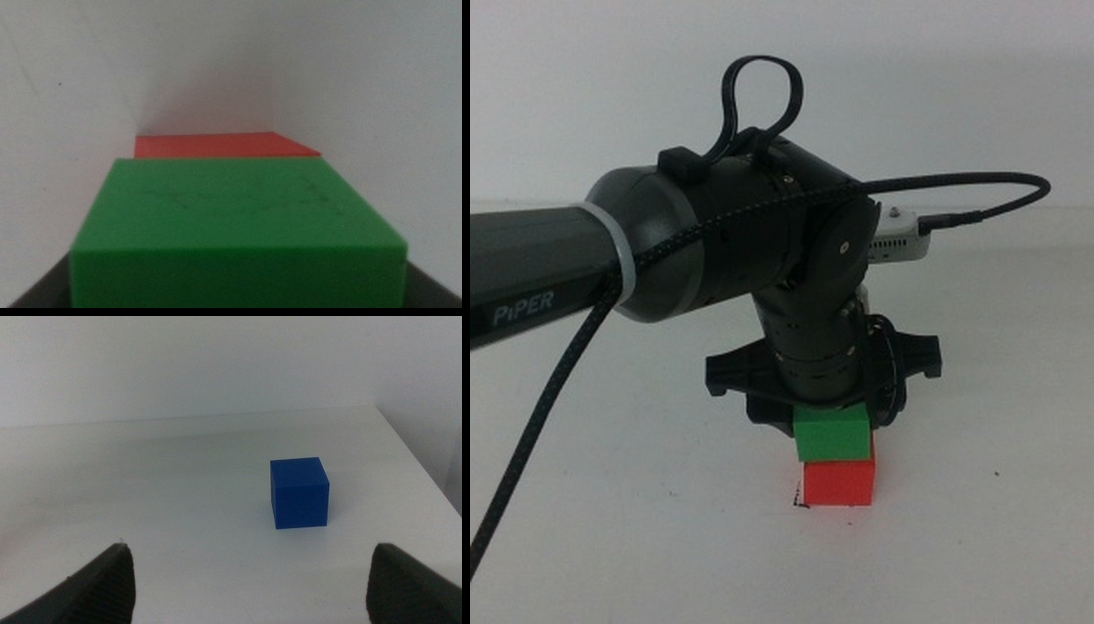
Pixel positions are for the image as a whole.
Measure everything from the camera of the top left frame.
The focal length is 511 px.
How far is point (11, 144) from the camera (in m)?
0.172
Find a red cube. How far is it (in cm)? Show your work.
Position in the image: (224, 145)
Edge pixels: (135, 146), (300, 144)
Size in the image = √((300 - 135)² + (146 - 144)²) = 165 px
Physical size ≈ 5.7 cm
Depth = focal length · physical size / size in the image = 511 · 5.7 / 165 = 17.7 cm
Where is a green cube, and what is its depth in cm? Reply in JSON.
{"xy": [239, 249], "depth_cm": 8.3}
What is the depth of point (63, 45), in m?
0.170
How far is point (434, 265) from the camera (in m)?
0.194
